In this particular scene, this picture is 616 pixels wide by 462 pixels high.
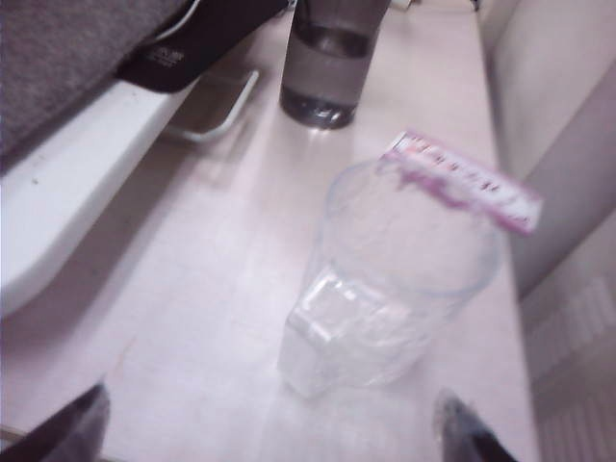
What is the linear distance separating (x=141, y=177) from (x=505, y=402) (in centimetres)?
26.5

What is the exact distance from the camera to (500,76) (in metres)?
0.56

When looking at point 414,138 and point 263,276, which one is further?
point 414,138

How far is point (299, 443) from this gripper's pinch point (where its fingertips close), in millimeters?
127

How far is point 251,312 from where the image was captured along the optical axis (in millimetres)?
248

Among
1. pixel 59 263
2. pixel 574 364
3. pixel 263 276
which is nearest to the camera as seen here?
pixel 59 263

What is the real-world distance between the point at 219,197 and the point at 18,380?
6.05 inches

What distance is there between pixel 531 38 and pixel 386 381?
0.45m

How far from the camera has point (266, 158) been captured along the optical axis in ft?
1.11

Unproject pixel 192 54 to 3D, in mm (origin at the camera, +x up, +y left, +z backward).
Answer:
(122, 85, -302)

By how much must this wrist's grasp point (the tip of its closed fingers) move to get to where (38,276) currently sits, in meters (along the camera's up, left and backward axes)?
(0.019, 0.105, -0.087)

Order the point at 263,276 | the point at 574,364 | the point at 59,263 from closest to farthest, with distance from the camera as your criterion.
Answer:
the point at 59,263 → the point at 263,276 → the point at 574,364

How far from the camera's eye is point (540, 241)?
0.44 m

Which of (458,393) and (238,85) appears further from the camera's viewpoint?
(238,85)

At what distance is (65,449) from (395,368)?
170 mm

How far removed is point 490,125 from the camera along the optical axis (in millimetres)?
443

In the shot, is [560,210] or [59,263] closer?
[59,263]

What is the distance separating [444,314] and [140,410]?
14.4 centimetres

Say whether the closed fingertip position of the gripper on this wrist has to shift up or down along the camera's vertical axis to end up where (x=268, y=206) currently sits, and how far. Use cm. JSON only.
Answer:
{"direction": "up", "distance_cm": 5.6}

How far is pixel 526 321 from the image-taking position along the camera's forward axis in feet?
1.51

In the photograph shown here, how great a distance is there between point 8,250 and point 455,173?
1.009ft

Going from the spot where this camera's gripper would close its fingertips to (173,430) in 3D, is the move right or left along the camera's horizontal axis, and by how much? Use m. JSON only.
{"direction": "left", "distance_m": 0.056}

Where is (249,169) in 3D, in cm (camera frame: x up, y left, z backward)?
(4.7, 5.0, -32.7)

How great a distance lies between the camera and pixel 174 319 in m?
0.24

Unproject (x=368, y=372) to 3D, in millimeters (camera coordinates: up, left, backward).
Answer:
(-69, -26, -217)

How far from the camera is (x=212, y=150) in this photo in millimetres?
333

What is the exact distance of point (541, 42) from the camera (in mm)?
464
